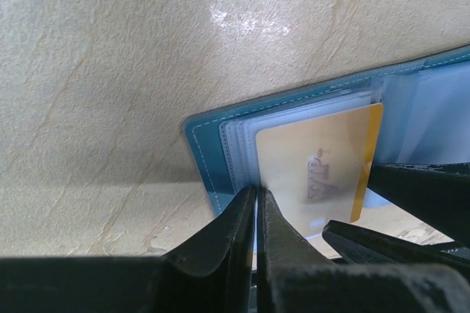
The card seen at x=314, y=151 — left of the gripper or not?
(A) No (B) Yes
A
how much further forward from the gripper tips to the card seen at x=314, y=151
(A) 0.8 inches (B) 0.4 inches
B
